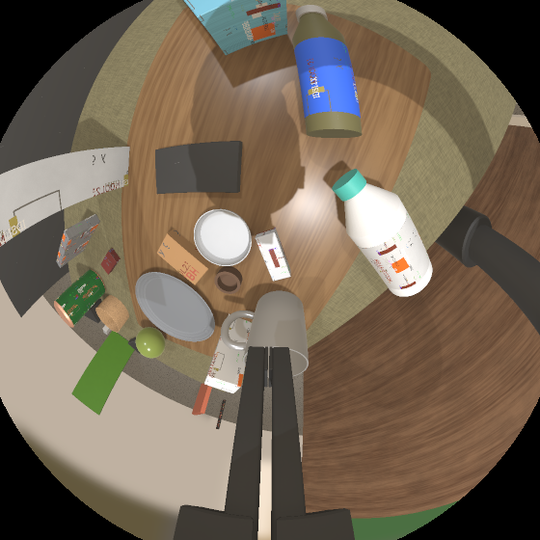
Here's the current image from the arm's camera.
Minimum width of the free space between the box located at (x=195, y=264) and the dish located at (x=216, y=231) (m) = 0.005
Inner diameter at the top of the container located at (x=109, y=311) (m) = 0.071
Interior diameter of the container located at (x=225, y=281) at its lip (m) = 0.027
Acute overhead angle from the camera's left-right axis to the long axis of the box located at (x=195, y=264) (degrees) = 44
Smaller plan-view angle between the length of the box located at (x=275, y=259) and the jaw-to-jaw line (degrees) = 69
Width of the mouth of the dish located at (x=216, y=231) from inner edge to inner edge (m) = 0.067
